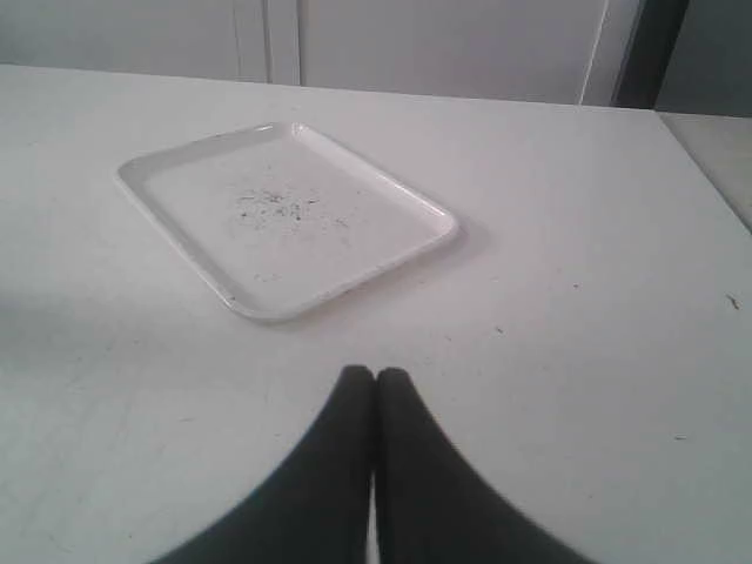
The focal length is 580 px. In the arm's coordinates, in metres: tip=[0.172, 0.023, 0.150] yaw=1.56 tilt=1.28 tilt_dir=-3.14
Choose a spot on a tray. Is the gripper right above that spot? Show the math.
Tray: at (154, 187)
Where the gripper would land: below the image
Gap right in the image ≈ -0.189 m
Gap up in the image ≈ 0.353 m
Image right, in the arm's axes = (cos(yaw), sin(yaw)) = (cos(1.56), sin(1.56)) = (0.011, 1.000)
Image up, in the arm's axes = (-sin(yaw), cos(yaw)) = (-1.000, 0.011)
Move = gap right · image right + gap up · image up = -0.189 · (0.011, 1.000) + 0.353 · (-1.000, 0.011) = (-0.355, -0.185) m
Target = tip + move = (0.172, 0.023) + (-0.355, -0.185) = (-0.183, -0.162) m
Distance to move = √((-0.355)² + (-0.185)²) = 0.400 m
Lined up (within 0.02 m)? 0.400 ≥ 0.02, so no
